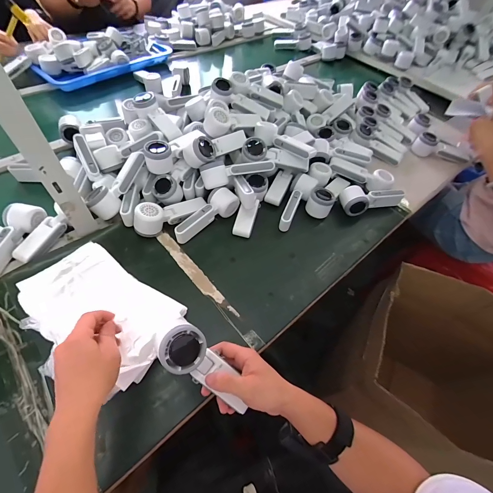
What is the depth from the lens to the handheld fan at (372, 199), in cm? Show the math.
Edge pixels: (341, 205), (401, 190)
True span across the line of sight ≈ 15.5 cm
Span in pixels = √((401 − 341)² + (205 − 190)²) = 62 px
Focal length ≈ 270 px
Distance from the camera = focal length × true span / span in pixels = 270 × 15.5 / 62 = 67.5 cm
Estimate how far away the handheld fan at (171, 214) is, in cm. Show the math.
Edge pixels: (134, 210), (206, 204)
True span across the line of sight ≈ 15.8 cm
Span in pixels = √((206 − 134)² + (210 − 204)²) = 72 px
Distance from the camera = focal length × true span / span in pixels = 270 × 15.8 / 72 = 59.2 cm
